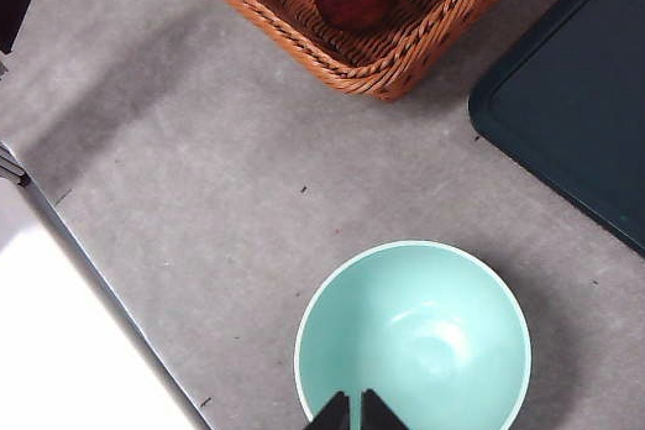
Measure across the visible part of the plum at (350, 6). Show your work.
True size: about 5.2 cm
Edge pixels: (316, 6), (393, 6)
Apparent size = 393 - 316 = 77 px
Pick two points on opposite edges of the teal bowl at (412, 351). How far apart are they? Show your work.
True size: about 12.6 cm
Edge pixels: (296, 349), (530, 361)
Apparent size = sqrt((530 - 296)^2 + (361 - 349)^2) = 234 px
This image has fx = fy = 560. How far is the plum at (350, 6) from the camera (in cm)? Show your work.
Depth = focal length * true size / apparent size = 560 * 5.2 / 77 = 37.8 cm
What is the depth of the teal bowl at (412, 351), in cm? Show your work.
Depth = focal length * true size / apparent size = 560 * 12.6 / 234 = 30.2 cm
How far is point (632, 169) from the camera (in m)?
0.325
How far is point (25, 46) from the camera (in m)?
0.532
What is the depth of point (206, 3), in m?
0.476
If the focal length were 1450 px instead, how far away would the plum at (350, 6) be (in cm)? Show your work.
Depth = focal length * true size / apparent size = 1450 * 5.2 / 77 = 97.9 cm
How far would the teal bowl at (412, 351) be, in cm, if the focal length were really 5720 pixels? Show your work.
Depth = focal length * true size / apparent size = 5720 * 12.6 / 234 = 308.0 cm
